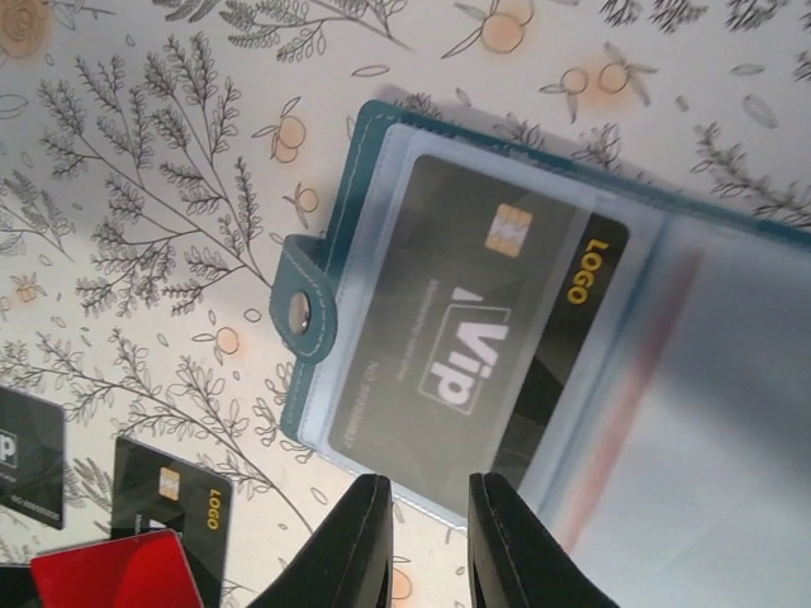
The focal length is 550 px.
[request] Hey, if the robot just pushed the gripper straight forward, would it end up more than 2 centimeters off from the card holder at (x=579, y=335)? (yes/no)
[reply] yes
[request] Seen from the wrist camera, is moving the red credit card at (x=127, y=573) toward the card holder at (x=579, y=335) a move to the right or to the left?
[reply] right
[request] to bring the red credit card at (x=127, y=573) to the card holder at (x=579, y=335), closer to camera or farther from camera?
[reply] closer
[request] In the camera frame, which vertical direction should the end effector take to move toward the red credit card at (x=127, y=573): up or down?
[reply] down
